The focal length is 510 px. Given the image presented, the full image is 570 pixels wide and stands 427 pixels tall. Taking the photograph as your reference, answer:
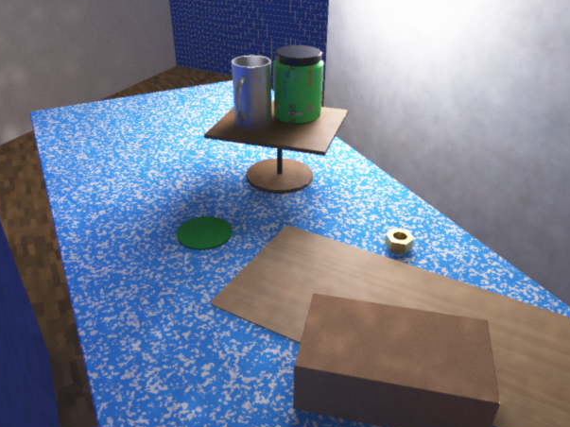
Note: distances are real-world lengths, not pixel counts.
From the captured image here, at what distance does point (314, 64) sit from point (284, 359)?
511 mm

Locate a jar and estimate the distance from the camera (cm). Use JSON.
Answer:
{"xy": [298, 84], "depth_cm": 88.5}

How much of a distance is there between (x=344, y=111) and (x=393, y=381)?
0.601 meters

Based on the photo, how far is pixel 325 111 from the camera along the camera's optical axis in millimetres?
985

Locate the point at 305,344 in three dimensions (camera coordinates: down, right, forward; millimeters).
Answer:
(142, 23, 550)

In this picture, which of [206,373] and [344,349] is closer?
[344,349]

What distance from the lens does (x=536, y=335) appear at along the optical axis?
65.8 cm

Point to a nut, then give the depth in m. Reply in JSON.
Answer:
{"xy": [399, 241], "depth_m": 0.798}

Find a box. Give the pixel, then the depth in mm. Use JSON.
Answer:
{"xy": [396, 368], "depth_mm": 523}

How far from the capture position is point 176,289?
732 millimetres

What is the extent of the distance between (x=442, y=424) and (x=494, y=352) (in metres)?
0.155

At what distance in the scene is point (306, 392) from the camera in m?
0.544

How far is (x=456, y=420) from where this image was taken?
0.516 meters

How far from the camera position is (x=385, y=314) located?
58.8 centimetres

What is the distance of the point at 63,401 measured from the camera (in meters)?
1.528

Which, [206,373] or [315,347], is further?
[206,373]

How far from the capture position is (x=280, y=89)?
90.4cm

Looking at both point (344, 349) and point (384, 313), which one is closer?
point (344, 349)

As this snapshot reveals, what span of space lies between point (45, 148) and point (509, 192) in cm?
100.5

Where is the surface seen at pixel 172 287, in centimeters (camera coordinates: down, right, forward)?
(10.8, -16.3, 73.5)

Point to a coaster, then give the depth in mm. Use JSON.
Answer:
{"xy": [204, 232], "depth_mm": 842}
